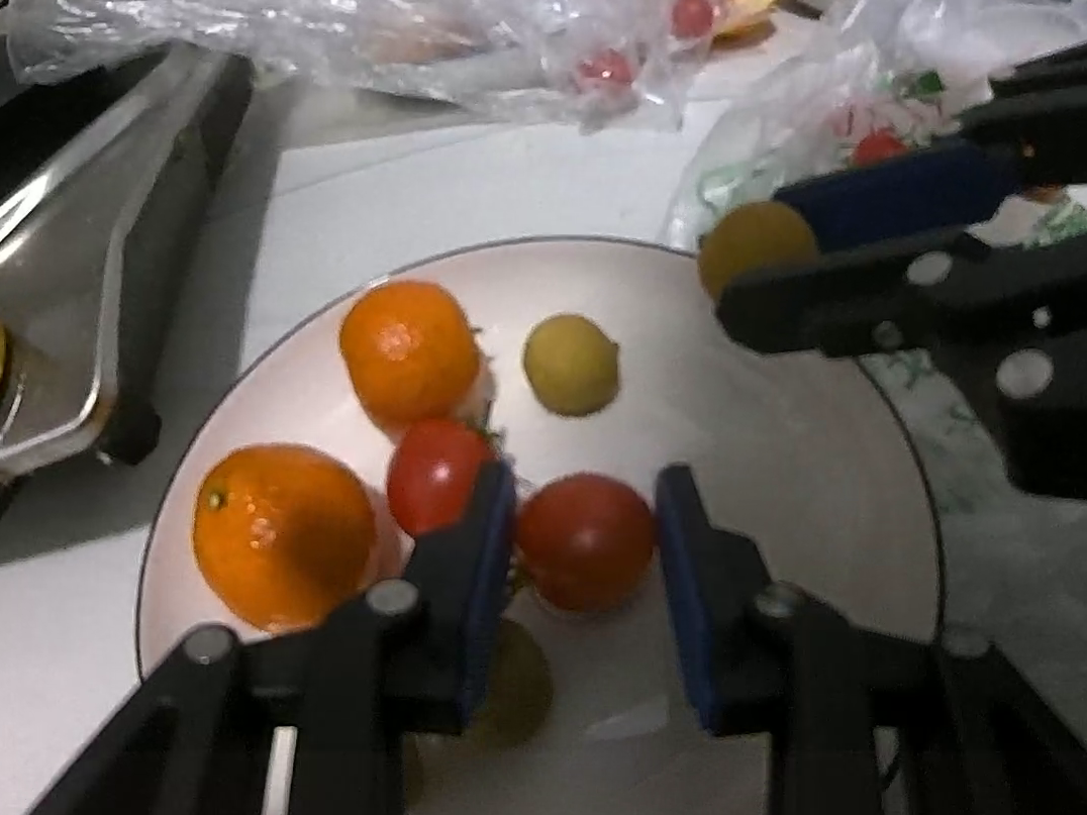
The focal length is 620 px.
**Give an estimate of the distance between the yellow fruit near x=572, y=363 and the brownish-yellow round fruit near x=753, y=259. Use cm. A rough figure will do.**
5

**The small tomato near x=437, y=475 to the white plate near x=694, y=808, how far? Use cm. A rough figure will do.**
9

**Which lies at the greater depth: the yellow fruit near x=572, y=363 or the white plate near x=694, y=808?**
yellow fruit

